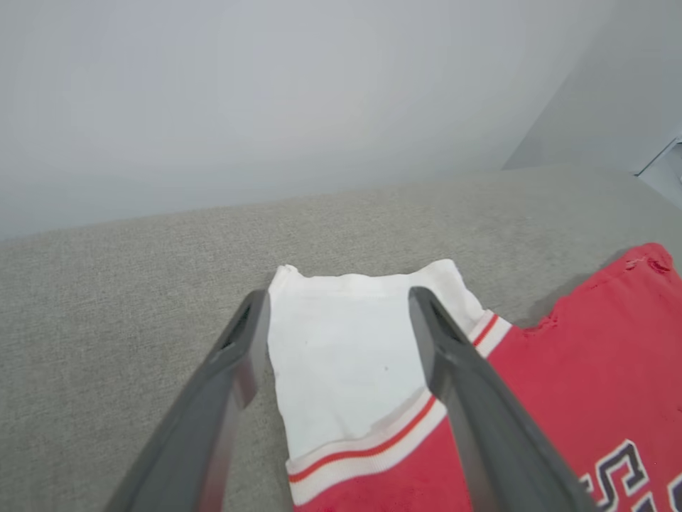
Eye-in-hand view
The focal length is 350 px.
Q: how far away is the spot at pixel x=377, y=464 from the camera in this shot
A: 20.4 cm.
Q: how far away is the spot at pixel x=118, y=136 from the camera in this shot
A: 32.8 cm.
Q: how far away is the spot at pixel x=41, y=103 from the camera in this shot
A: 28.5 cm.
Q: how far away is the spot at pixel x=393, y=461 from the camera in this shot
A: 20.6 cm.
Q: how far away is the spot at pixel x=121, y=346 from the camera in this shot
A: 22.7 cm.
